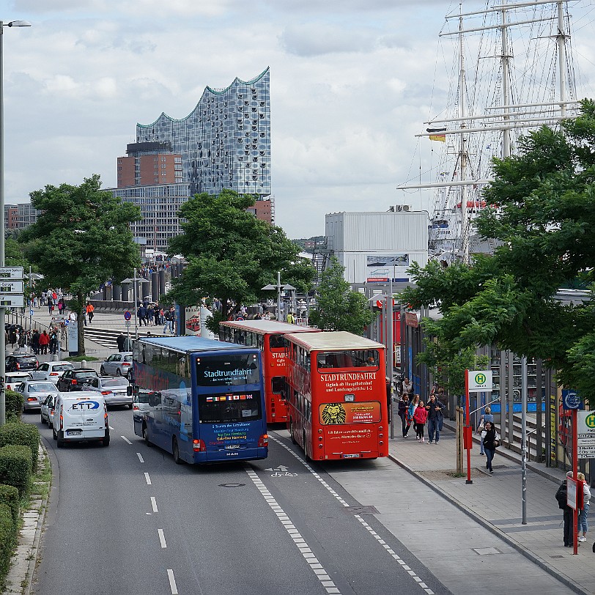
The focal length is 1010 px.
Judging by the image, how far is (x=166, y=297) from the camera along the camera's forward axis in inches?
2382

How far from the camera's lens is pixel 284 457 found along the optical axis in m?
32.6

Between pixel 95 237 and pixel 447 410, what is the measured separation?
31422mm

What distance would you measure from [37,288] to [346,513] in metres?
45.7

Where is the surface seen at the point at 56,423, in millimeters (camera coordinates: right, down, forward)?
(-8709, 4573, 36656)

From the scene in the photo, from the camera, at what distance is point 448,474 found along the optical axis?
29000 millimetres

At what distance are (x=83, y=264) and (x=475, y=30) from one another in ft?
113

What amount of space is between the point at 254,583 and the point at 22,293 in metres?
13.4

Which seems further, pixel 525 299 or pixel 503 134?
pixel 503 134

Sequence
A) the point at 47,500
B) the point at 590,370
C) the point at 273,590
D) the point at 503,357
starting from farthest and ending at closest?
the point at 503,357
the point at 47,500
the point at 273,590
the point at 590,370

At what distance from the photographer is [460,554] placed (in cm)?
2017

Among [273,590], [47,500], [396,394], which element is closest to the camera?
[273,590]

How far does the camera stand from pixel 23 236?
63.3 metres

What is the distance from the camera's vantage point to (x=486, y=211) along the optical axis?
18.4m

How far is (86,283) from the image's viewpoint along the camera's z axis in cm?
6419

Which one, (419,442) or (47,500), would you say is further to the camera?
(419,442)

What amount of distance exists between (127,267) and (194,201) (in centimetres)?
763

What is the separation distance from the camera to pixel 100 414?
3512cm

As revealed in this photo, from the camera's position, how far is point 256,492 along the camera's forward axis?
88.4 ft

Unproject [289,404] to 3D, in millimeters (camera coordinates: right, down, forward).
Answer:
(-265, 3676, 34938)

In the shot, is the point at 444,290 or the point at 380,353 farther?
the point at 380,353

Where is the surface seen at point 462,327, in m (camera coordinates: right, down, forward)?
(2.55, 0.47, 15.65)

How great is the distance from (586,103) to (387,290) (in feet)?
118
